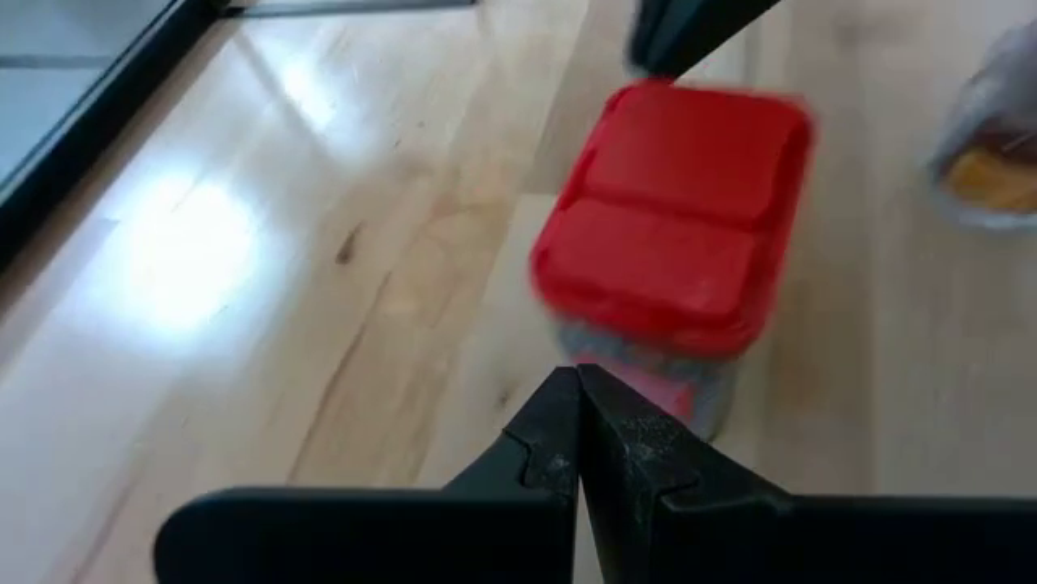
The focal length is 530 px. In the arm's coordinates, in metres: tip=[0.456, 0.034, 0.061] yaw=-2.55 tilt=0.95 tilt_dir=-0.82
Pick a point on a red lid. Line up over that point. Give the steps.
Red lid: at (665, 240)
Where the gripper would land: (600, 470)
Offset right in the picture ≈ 0.022 m
Offset up in the picture ≈ 0.020 m
Picture right, in the arm's axes = (cos(yaw), sin(yaw)) = (cos(-2.55), sin(-2.55)) = (-0.830, -0.558)
Picture up, in the arm's axes = (-sin(yaw), cos(yaw)) = (0.558, -0.830)
Move = offset right × picture right + offset up × picture up = 0.022 × (-0.830, -0.558) + 0.020 × (0.558, -0.830) = (-0.007, -0.029) m
Target = tip + move = (0.456, 0.034) + (-0.007, -0.029) = (0.449, 0.005) m
Length of the move = √((-0.007)² + (-0.029)²) = 0.030 m
Lined up before the move (within 0.02 m)? 0.030 ≥ 0.02, so no
